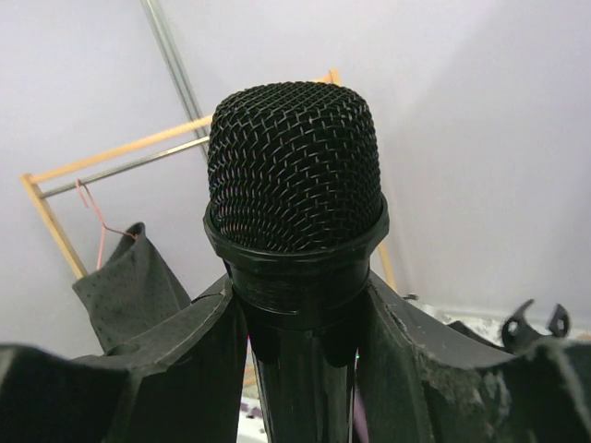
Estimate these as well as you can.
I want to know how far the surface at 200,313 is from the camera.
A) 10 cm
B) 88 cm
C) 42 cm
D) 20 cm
A)
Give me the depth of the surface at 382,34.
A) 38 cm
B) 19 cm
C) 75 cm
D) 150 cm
C)
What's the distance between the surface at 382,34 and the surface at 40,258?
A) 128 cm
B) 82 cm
B)
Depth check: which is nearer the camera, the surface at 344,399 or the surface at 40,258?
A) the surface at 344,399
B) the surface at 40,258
A)
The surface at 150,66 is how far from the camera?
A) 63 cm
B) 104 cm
B)
